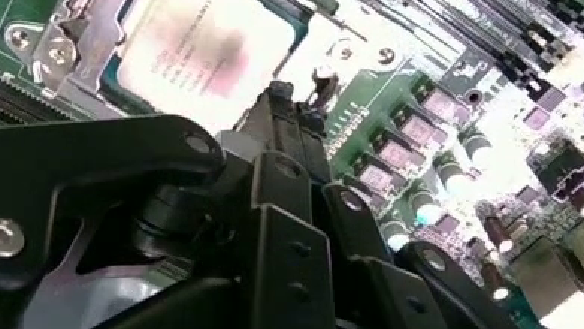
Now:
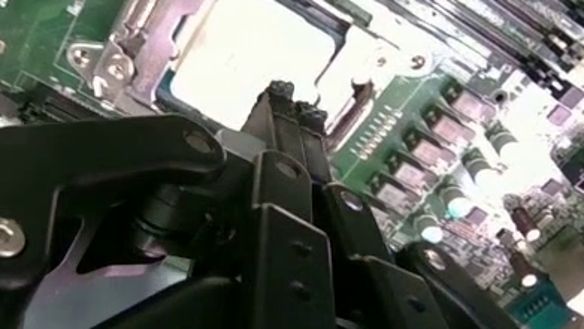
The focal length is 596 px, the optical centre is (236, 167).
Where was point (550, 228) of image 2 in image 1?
[524, 238]
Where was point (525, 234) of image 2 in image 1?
[497, 244]
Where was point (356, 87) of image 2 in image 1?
[319, 81]
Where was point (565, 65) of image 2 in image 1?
[544, 63]
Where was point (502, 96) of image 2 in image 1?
[477, 96]
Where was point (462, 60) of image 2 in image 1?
[434, 55]
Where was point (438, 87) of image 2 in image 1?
[408, 84]
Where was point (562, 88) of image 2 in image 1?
[540, 89]
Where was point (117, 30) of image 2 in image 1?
[58, 10]
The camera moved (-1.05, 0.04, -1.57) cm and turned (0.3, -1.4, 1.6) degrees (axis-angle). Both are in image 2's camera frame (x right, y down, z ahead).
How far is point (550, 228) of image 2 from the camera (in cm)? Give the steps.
Same point in image 1: (524, 238)
Lens distortion: small
Without the rotation = (524, 238) rotated by (-0.3, 1.4, -1.6) degrees = (544, 234)
Shift in x = 544 − 550 = -6 px, too small to triangulate
Depth ≈ 22.4 cm
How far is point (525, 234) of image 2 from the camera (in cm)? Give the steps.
Same point in image 1: (497, 244)
Lens distortion: small
Without the rotation = (497, 244) rotated by (-0.3, 1.4, -1.6) degrees = (517, 240)
Shift in x = 517 − 525 = -8 px, too small to triangulate
Depth ≈ 21.2 cm
